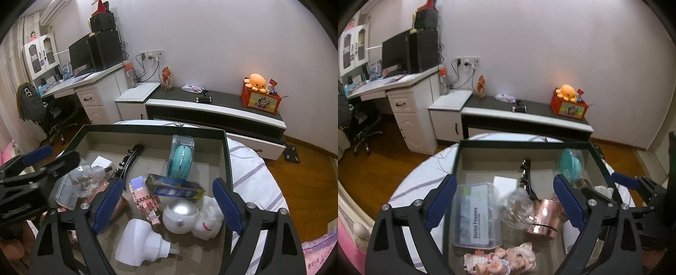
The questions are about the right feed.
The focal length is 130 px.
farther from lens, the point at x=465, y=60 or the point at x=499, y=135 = the point at x=465, y=60
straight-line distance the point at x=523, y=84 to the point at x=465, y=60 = 598 mm
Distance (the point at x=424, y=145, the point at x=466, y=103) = 552 mm
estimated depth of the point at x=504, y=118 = 977 mm
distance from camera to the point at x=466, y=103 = 1080 mm
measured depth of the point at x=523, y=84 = 1155 mm
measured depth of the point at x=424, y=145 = 1032 mm
